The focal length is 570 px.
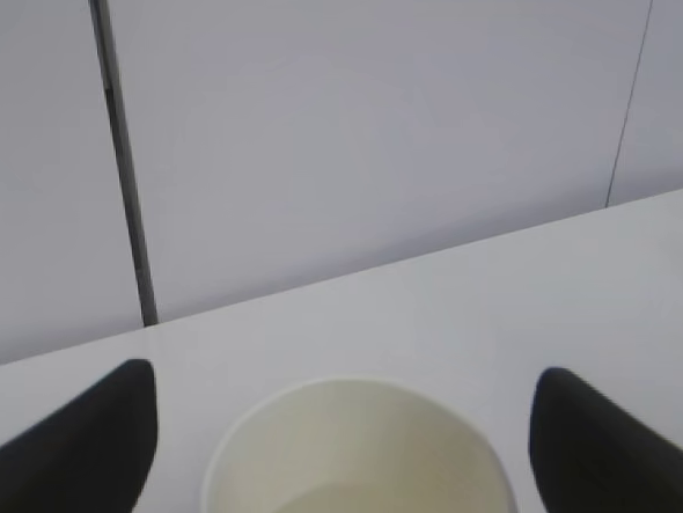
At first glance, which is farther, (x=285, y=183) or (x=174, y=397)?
(x=285, y=183)

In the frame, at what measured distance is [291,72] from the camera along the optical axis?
1.047 ft

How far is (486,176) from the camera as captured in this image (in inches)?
16.94

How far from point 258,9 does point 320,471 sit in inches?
9.05

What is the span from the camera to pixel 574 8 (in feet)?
1.300

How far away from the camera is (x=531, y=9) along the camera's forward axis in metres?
0.379

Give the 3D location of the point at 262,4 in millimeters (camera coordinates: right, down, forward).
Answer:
(-41, -132, 295)

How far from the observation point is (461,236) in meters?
0.447

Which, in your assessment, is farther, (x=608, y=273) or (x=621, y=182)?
(x=621, y=182)

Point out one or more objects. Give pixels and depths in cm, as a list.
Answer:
- small white paper cup [360, 466]: 18.1 cm

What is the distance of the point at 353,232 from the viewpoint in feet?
1.289

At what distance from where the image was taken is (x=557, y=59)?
1.345 feet

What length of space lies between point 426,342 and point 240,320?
0.111 m

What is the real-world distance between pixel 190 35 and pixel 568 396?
0.255m

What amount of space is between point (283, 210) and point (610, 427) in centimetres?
28.1

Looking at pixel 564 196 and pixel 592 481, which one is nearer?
pixel 592 481

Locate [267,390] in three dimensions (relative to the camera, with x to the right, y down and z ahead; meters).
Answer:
(-0.037, 0.067, 0.288)

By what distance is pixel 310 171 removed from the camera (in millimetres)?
354
